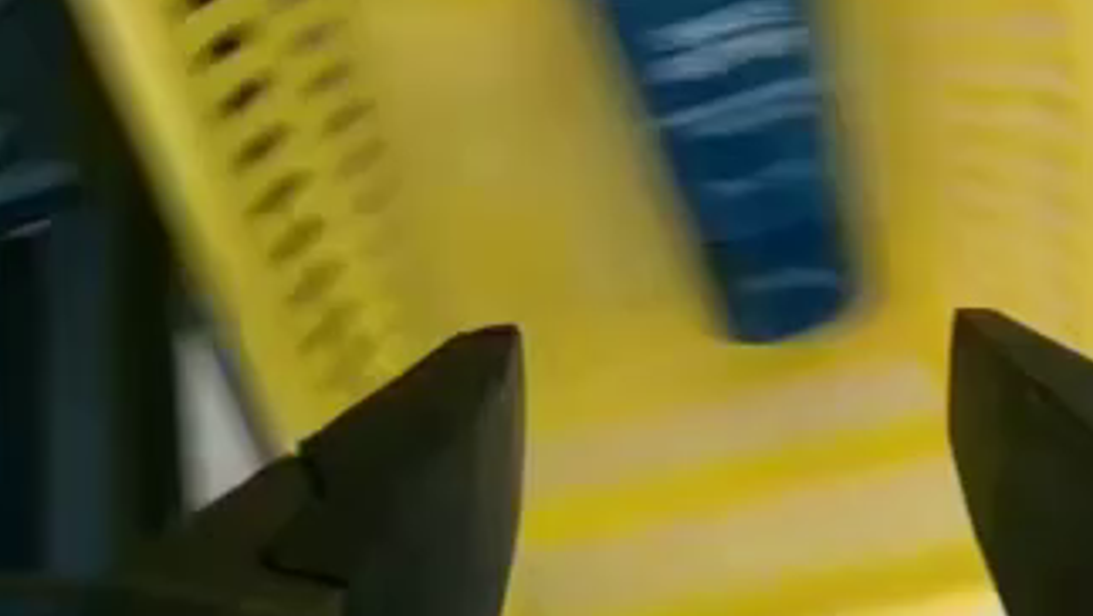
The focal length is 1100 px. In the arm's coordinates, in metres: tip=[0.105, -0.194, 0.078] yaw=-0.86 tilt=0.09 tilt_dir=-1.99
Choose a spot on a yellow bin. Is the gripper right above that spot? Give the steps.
Yellow bin: pixel (553, 42)
Spot straight below the gripper: (678, 103)
Error right in the picture ~ -0.020 m
Error up in the picture ~ 0.005 m
Picture right, in the arm's axes = (cos(yaw), sin(yaw)) = (cos(-0.86), sin(-0.86)) = (0.652, -0.758)
Picture up, in the arm's axes = (-sin(yaw), cos(yaw)) = (0.758, 0.652)
Move = error right * picture right + error up * picture up = -0.020 * (0.652, -0.758) + 0.005 * (0.758, 0.652) = (-0.009, 0.018) m
New position = tip + move = (0.105, -0.194) + (-0.009, 0.018) = (0.096, -0.176) m
Distance to move = sqrt((-0.009)**2 + 0.018**2) = 0.02012 m
Lined up (within 0.02 m)? 0.02012 >= 0.02, so no
